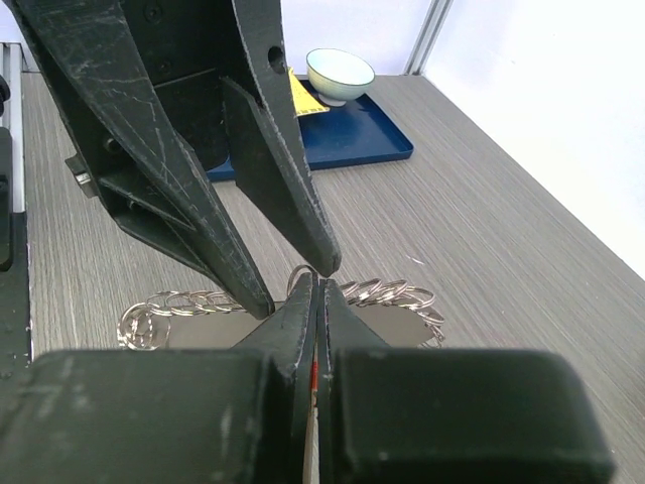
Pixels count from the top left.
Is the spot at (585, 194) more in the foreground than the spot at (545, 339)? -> No.
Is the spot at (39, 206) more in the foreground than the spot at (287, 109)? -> No.
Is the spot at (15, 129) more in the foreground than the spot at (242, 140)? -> No.
